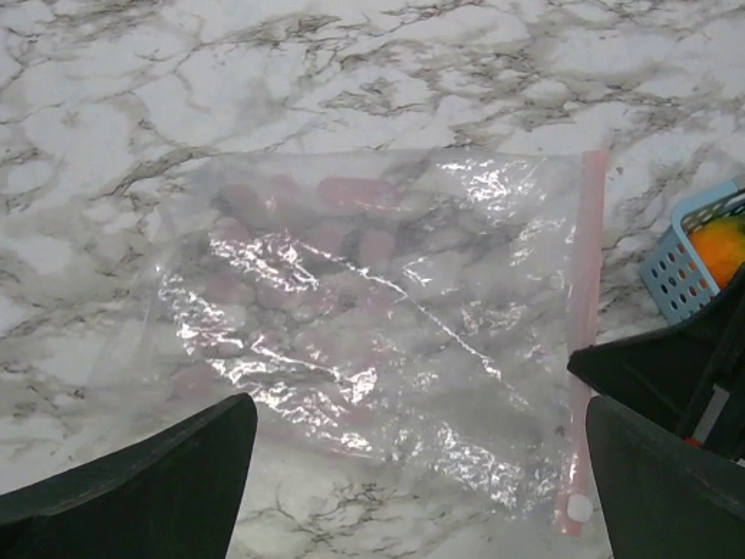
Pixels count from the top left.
Operator: If the image centre were the origin and the x-axis pointed right, would the light-blue basket seen at x=681, y=273's x value be negative or positive? Format: JSON
Robot: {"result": "positive"}
Operator: If a hook dragged the light-blue basket seen at x=681, y=273 horizontally until it reached the nearer side edge of the picture, would it move left or right? Format: JSON
Robot: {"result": "right"}
Operator: Sweeping your eyes across from the right edge, would the food seen at x=725, y=250 be seen before or after the midpoint? Format: JSON
Robot: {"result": "before"}
